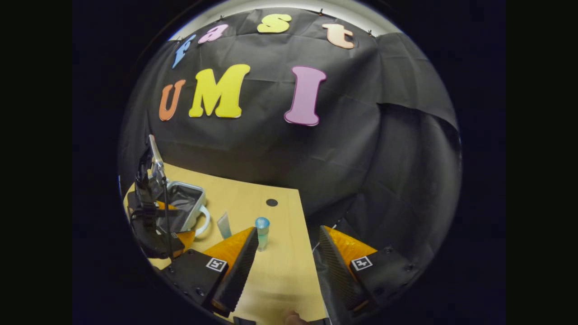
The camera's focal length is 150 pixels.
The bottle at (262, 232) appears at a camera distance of 36 cm.
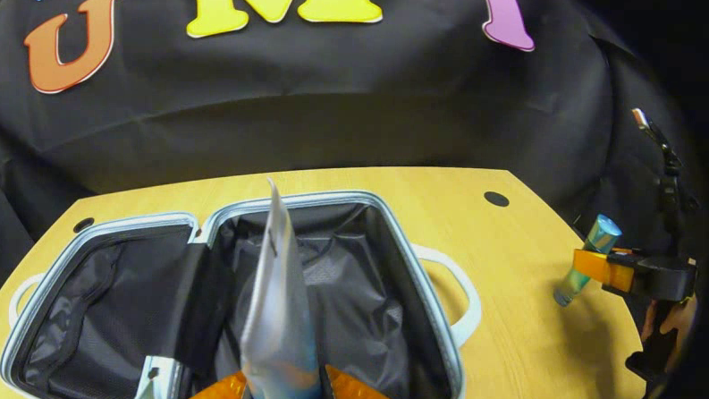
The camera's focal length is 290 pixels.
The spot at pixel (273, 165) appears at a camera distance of 53 cm.
